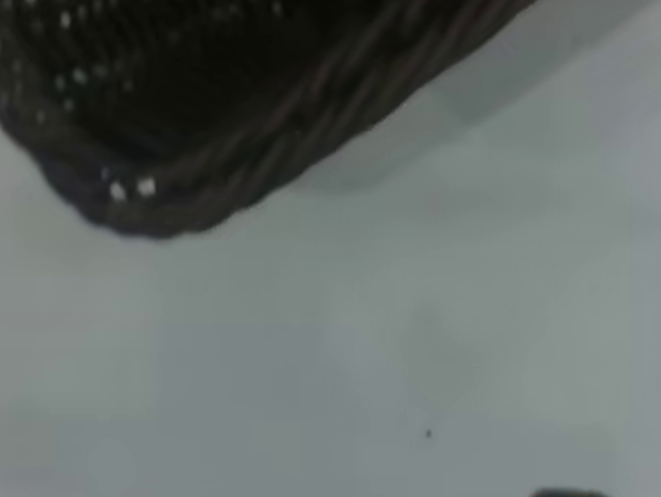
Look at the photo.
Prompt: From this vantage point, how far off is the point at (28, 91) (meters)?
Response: 0.286 meters or so.

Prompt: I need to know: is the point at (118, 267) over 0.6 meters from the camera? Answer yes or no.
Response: No.

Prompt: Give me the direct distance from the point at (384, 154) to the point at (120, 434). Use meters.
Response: I get 0.118 meters.

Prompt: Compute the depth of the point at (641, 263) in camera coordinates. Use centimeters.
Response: 34.2 centimeters from the camera.

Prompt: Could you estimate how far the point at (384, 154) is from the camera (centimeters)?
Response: I'd say 36.4 centimeters.

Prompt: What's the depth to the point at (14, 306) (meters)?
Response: Around 0.415 meters.

